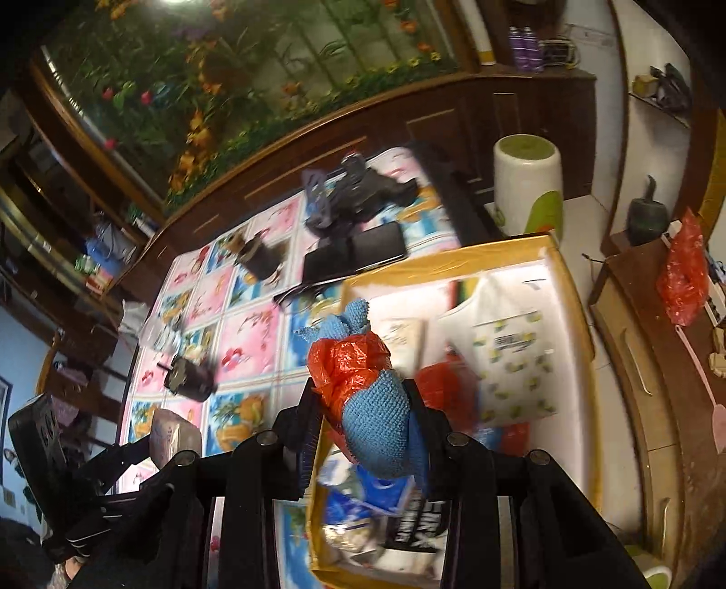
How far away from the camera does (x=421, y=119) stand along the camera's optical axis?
39.44 inches

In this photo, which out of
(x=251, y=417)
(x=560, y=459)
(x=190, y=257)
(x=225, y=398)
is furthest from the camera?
(x=190, y=257)

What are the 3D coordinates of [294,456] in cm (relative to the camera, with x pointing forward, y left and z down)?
(6.9, 1.8, 4.0)

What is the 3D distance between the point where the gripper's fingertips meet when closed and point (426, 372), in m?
0.117

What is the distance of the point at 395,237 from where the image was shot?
37.8cm

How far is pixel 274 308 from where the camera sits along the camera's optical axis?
0.420 m

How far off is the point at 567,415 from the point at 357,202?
0.403 metres

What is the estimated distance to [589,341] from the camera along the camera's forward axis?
6.41 inches

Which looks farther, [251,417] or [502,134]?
[502,134]

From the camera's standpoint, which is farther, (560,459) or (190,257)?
(190,257)

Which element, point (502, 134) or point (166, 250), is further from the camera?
point (166, 250)

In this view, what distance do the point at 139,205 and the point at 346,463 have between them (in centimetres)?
178.4

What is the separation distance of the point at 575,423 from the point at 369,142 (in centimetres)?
127.8

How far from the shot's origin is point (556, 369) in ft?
0.649

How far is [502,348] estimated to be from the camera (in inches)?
8.14

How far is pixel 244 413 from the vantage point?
338mm

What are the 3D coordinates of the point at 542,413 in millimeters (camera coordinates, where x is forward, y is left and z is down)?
(187, -156, 85)

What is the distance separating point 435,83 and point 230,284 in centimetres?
113.0

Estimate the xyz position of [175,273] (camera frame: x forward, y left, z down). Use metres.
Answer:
(0.679, 0.532, -0.114)

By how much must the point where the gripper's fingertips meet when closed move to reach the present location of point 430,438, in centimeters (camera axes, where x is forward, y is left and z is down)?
(-5.5, -2.0, 0.1)

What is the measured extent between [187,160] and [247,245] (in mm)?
1150

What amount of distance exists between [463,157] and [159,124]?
1550 mm

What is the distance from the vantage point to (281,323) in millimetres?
396

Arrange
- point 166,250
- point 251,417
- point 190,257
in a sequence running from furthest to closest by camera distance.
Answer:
point 166,250 > point 190,257 > point 251,417

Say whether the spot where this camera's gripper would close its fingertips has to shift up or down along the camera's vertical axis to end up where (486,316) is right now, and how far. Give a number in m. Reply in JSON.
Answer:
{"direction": "up", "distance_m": 0.034}

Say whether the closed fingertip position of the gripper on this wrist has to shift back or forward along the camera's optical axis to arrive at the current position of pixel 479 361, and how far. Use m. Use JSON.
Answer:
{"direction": "forward", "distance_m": 0.085}

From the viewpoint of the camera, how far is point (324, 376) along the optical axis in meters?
0.106
